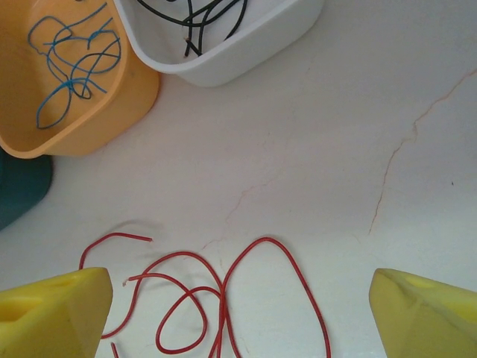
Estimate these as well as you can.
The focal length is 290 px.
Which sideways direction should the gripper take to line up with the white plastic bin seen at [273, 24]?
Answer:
Right.
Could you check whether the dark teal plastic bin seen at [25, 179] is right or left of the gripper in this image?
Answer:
Left.
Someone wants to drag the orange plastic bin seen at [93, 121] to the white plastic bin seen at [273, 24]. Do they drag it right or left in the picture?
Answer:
Right.
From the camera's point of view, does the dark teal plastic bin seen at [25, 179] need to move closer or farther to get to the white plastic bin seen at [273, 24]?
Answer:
Closer.
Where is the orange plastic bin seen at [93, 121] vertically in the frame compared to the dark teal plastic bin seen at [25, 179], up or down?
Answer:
Up.
